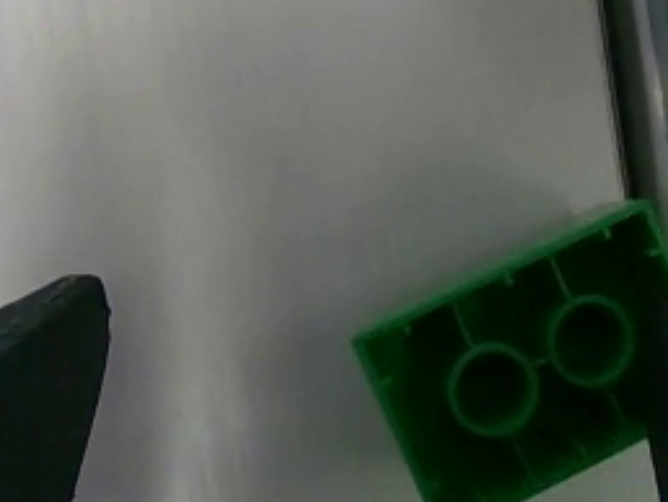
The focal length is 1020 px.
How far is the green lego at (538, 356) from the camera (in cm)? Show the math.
True size: about 3.3 cm
Edge pixels: (493, 266), (592, 465)
Size in the image = sqrt((592 - 493)^2 + (465 - 266)^2) = 222 px
Distance from the camera = focal length * true size / size in the image = 1020 * 3.3 / 222 = 15.2 cm
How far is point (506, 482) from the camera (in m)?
0.149
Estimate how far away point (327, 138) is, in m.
0.162
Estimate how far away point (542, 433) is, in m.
0.149
